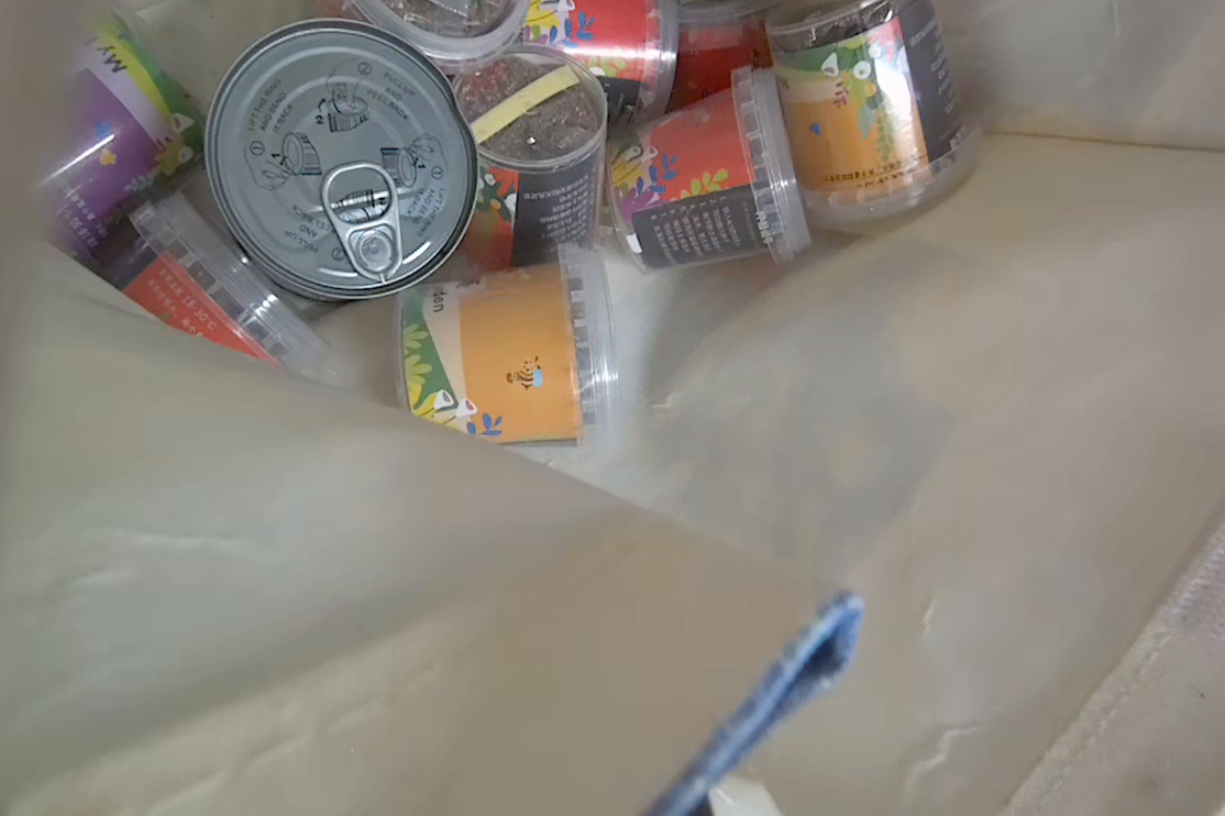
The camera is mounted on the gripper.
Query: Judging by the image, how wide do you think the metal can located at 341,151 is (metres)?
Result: 0.072 metres
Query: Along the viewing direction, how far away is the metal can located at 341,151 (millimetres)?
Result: 212 millimetres
